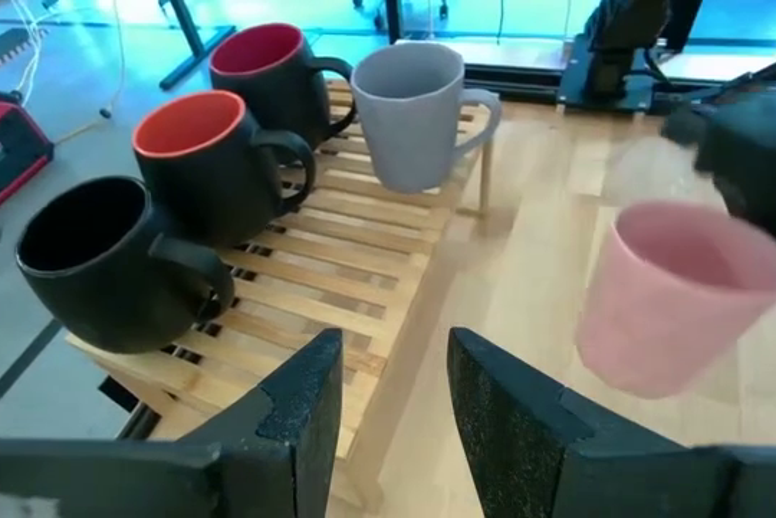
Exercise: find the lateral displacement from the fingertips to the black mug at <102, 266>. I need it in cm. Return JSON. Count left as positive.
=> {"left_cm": 15.4}
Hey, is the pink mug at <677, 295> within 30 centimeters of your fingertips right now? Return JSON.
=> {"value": true}
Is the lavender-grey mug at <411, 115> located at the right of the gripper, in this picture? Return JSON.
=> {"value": true}
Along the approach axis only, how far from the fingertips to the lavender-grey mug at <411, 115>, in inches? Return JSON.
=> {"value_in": 10.5}
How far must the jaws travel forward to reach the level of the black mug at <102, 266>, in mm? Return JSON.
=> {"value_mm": 155}
